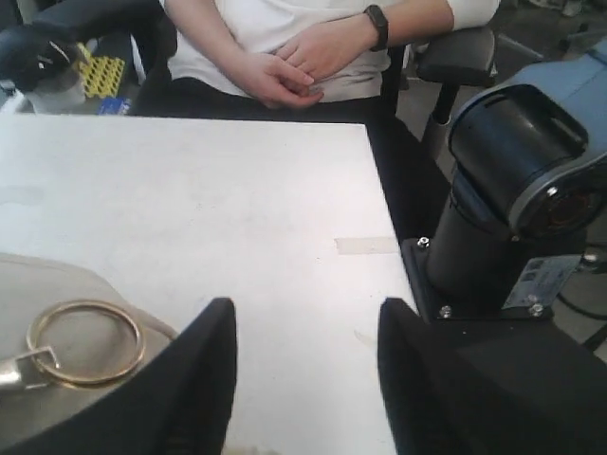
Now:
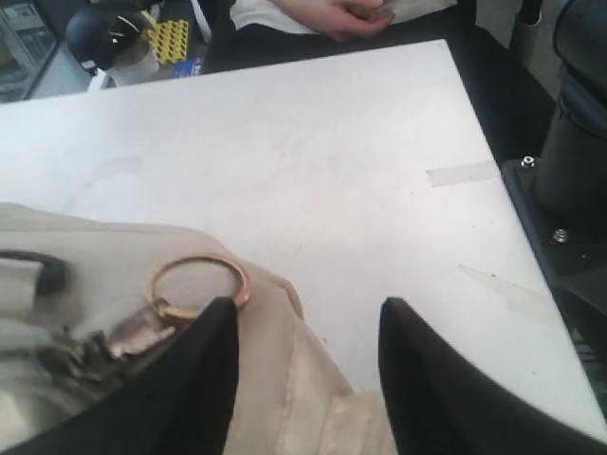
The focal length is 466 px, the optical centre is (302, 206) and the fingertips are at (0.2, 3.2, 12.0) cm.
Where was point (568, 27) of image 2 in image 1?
[461, 133]
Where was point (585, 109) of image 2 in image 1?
[470, 202]
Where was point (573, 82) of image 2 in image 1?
[462, 179]
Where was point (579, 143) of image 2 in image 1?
[464, 231]
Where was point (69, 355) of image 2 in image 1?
out of view
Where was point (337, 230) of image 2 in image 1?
[242, 287]
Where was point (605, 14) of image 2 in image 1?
[491, 129]
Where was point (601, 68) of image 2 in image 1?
[484, 170]
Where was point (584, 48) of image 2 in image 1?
[472, 152]
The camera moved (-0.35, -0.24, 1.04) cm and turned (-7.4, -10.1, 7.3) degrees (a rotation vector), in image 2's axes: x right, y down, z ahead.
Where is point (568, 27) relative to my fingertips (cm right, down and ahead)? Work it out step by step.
Match in image 1: (461, 133)
Lens distortion: small, but the shift is too small to rely on once the turn is undone
Estimated depth ≈ 26.4 cm
Right of the camera ≈ 14.9 cm
Down from the camera ≈ -10.1 cm
From the fingertips = (right, down, depth) - fingertips = (14.9, -10.1, 26.4) - (0.2, 3.2, 12.0) = (14.7, -13.3, 14.4) cm
Between the fingers? no
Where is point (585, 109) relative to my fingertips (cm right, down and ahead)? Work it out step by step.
Match in image 1: (470, 202)
Lens distortion: small, but the shift is too small to rely on once the turn is undone
Estimated depth ≈ 27.4 cm
Right of the camera ≈ 16.5 cm
Down from the camera ≈ -5.6 cm
From the fingertips = (right, down, depth) - fingertips = (16.5, -5.6, 27.4) - (0.2, 3.2, 12.0) = (16.3, -8.8, 15.4) cm
Between the fingers? no
